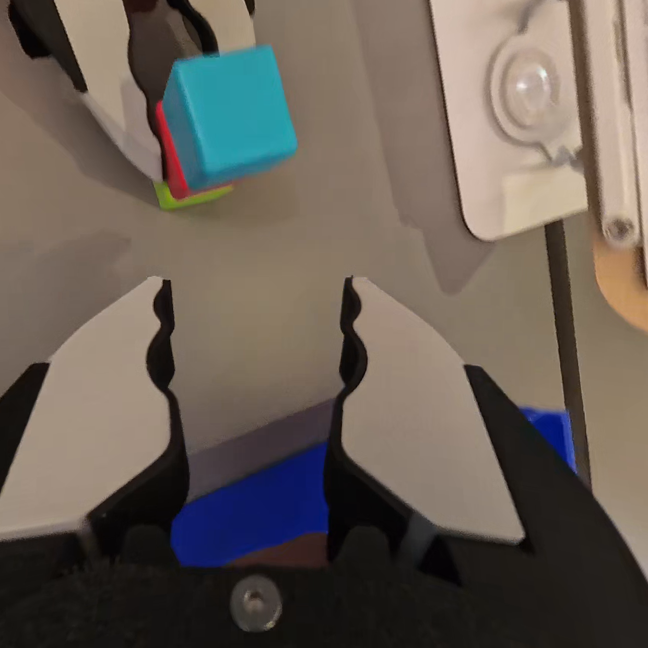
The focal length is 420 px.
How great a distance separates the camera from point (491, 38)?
0.361 m

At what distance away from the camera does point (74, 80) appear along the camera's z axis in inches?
6.20

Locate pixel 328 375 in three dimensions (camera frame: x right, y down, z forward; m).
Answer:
(-0.001, 0.039, 0.338)

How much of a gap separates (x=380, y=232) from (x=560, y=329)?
0.233 metres

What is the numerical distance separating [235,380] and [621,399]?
0.436m

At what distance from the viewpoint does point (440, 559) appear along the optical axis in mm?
65

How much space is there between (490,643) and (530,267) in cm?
41.9

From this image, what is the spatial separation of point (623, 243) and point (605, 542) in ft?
0.786

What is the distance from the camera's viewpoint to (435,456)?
76 mm

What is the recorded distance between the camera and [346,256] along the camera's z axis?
1.085 ft

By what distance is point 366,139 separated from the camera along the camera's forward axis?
32.5 cm

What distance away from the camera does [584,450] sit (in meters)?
0.498

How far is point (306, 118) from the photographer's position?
0.299 meters

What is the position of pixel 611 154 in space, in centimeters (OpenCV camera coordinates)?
(14.6, -9.0, 24.4)

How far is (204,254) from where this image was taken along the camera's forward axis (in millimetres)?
278

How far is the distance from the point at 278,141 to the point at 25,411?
0.134 metres

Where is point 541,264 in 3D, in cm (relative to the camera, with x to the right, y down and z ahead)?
(19.7, -5.8, 43.0)
